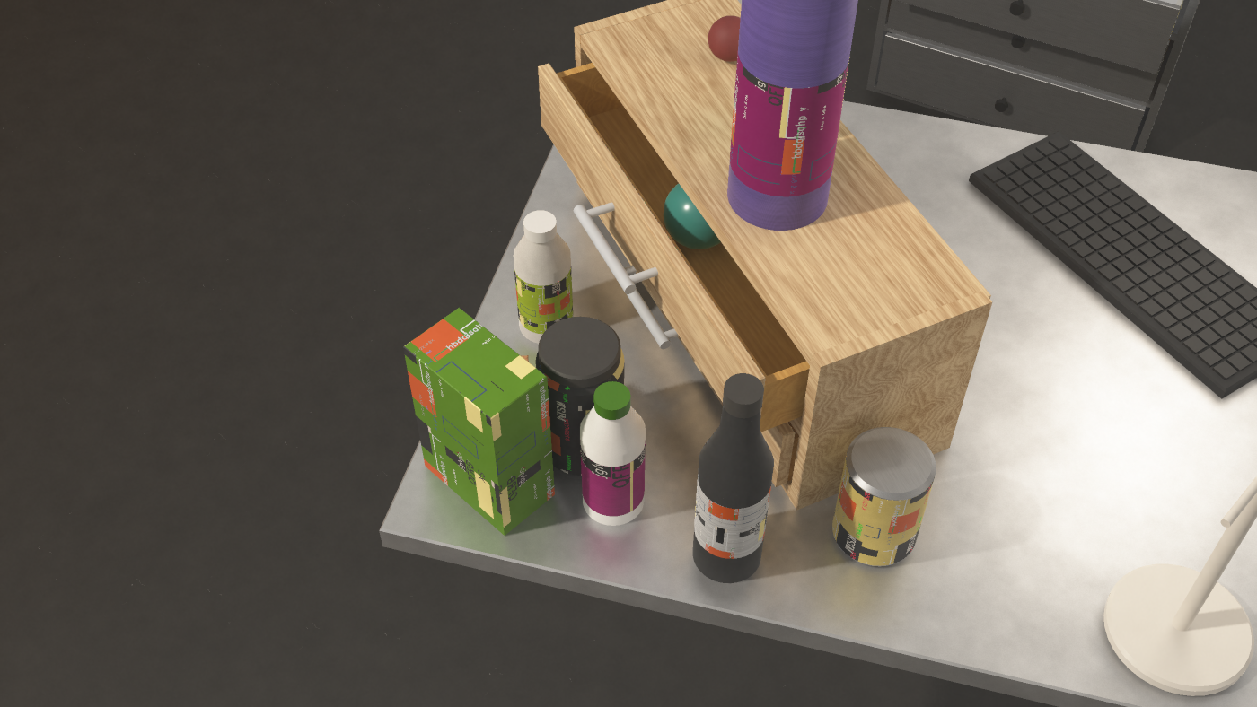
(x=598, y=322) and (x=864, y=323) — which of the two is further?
(x=598, y=322)

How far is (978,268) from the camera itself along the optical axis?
1.47 m

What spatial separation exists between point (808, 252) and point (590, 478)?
0.877 feet

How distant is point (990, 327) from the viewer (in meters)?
1.42

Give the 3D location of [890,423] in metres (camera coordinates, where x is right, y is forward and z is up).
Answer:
(0.227, 1.237, -0.061)

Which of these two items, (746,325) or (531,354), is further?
(531,354)

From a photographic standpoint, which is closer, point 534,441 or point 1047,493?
point 534,441

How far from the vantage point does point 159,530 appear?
93.44 inches

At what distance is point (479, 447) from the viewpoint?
1178mm

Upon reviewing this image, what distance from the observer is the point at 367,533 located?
237.1 cm

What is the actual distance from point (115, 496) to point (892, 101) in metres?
1.77

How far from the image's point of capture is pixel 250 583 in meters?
2.31

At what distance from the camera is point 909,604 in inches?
47.79

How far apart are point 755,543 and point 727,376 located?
0.466 feet

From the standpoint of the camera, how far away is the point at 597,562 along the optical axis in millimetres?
1240

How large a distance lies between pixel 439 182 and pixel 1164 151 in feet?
4.95

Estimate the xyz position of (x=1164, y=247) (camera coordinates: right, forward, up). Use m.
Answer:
(0.549, 1.463, 0.109)
